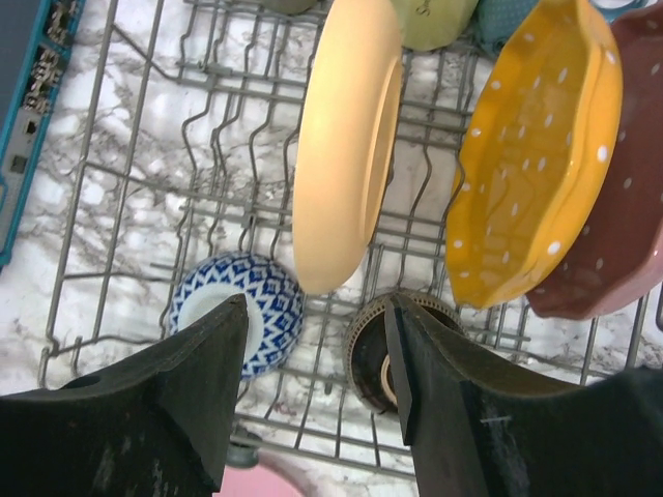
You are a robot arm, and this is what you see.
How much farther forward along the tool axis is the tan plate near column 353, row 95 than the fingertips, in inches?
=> 3.5
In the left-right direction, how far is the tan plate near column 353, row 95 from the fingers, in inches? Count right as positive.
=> 0.6
